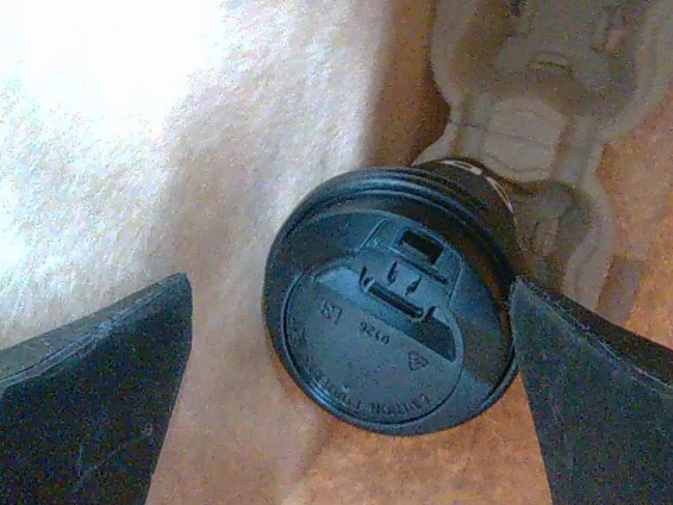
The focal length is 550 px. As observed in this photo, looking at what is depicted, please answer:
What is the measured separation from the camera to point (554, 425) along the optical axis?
116 millimetres

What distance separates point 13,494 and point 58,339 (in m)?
0.029

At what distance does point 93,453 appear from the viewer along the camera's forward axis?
0.336 ft

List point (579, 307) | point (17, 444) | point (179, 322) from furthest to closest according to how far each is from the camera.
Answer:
1. point (179, 322)
2. point (579, 307)
3. point (17, 444)

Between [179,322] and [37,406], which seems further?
[179,322]

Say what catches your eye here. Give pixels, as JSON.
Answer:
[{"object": "pulp carrier", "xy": [564, 21]}, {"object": "takeout coffee", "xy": [395, 312]}]

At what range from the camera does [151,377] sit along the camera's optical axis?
0.415 ft

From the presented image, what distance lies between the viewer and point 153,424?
129 mm

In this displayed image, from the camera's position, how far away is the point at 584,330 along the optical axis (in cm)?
10.1

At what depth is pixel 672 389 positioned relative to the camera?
0.073 metres

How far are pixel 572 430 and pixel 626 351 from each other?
23mm

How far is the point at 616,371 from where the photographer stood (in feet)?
0.280

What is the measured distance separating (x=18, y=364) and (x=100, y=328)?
0.018 metres

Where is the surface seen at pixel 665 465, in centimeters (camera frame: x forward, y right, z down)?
(7.1, 4.4, 2.8)

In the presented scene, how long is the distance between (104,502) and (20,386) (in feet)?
0.122

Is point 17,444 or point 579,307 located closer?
point 17,444

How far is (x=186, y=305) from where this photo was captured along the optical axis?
0.491 ft

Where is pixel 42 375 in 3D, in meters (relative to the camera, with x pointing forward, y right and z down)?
(0.087, -0.045, 0.019)
